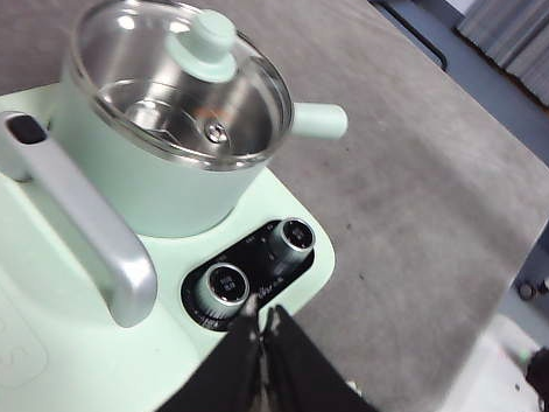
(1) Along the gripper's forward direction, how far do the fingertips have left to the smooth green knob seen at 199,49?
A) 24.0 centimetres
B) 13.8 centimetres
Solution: A
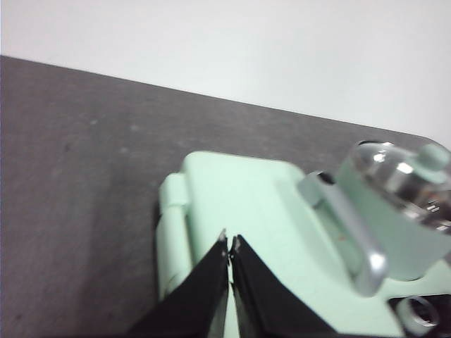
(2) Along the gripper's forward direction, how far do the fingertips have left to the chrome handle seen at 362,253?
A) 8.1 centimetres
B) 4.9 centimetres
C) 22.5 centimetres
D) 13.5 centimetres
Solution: D
